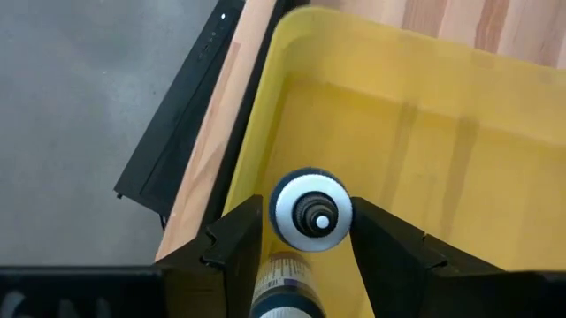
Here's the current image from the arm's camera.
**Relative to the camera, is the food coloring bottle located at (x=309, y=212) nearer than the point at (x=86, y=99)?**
yes

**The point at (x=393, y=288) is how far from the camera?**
The camera is separated from the point at (x=393, y=288) by 71mm.

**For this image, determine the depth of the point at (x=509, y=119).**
The depth of the point at (x=509, y=119) is 200mm.

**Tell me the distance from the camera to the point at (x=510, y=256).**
The distance from the camera to the point at (x=510, y=256) is 192mm.

